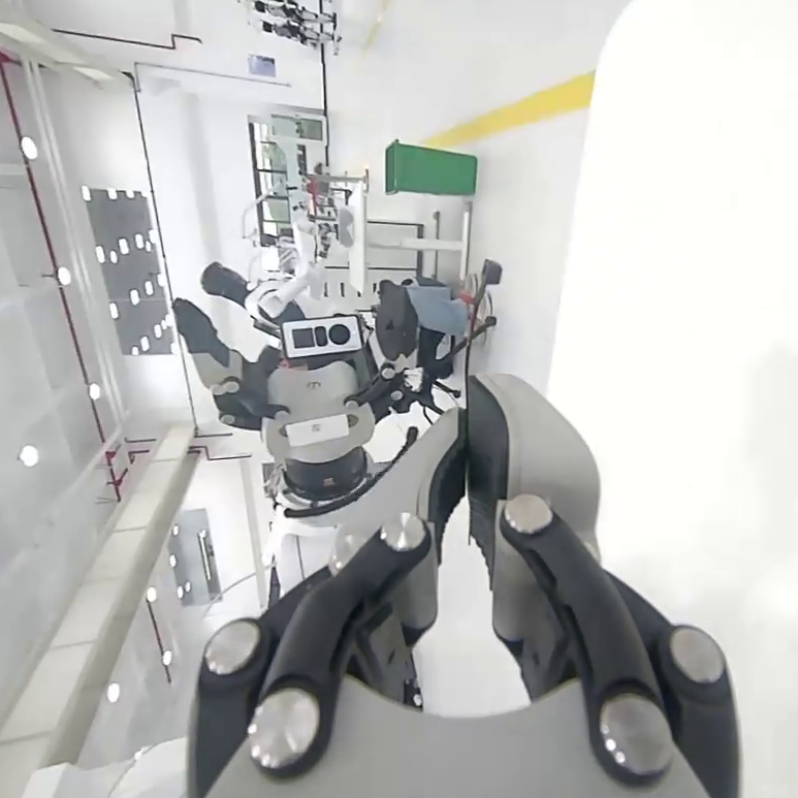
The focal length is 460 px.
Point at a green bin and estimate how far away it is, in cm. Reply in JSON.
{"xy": [412, 167], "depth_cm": 238.3}
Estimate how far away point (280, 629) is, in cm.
7.7
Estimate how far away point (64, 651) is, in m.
4.680
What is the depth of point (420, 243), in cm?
266.6
